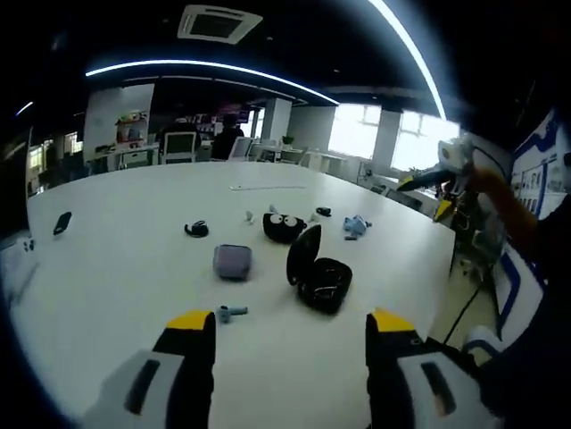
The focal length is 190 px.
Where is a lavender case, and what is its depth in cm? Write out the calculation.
Position in the image: (233, 259)
Edge pixels: (230, 279), (234, 245)
Span in the image = sqrt((234 - 230)^2 + (279 - 245)^2) = 34 px
Real span: about 4.1 cm
Depth = focal length * real span / span in the image = 190 * 4.1 / 34 = 22.9 cm
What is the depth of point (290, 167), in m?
1.14
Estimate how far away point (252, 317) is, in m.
0.17
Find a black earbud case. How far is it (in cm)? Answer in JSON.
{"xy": [322, 279], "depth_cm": 21.6}
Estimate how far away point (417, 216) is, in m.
0.66
